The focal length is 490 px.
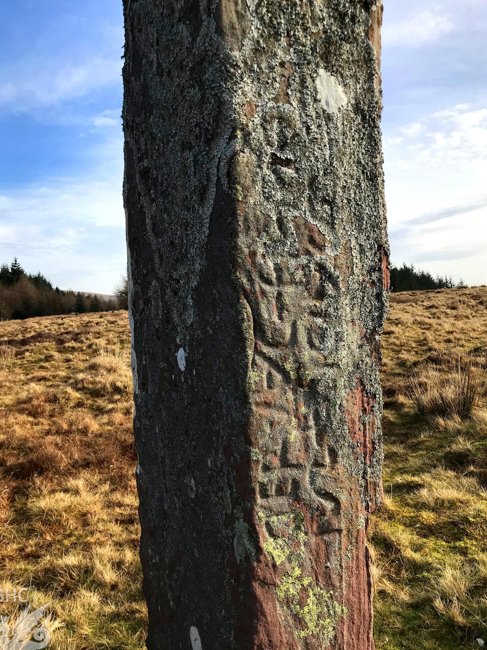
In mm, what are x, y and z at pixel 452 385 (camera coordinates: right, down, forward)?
(2747, 799, 6453)

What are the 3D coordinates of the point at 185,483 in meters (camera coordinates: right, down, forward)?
(-0.21, 0.58, 1.78)

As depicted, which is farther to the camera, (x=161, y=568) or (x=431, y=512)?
(x=431, y=512)

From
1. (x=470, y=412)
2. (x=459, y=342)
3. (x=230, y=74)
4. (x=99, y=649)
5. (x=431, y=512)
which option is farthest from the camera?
(x=459, y=342)

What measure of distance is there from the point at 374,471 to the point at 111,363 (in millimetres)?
8454

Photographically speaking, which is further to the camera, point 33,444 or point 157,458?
point 33,444

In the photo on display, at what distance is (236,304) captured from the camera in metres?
1.48

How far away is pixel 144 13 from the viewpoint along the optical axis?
1.83 metres

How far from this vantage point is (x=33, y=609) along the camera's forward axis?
3.21 m

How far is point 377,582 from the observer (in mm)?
3260

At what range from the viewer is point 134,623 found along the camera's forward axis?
3095 millimetres

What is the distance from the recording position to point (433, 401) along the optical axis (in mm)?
6264

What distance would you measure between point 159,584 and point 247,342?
124cm

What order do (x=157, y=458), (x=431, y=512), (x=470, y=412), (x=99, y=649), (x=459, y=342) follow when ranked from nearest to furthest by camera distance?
(x=157, y=458), (x=99, y=649), (x=431, y=512), (x=470, y=412), (x=459, y=342)

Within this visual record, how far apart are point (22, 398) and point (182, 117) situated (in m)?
7.70

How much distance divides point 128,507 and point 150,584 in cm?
262

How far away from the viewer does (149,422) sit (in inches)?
80.8

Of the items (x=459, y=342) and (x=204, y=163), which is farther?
(x=459, y=342)

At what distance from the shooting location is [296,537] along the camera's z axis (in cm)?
157

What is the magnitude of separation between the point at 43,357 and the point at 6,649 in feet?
30.8

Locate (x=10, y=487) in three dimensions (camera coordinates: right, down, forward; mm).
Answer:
(-2342, 1634, 4943)

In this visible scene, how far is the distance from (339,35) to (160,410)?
1.47 metres

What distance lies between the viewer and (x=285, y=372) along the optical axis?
1.55 m
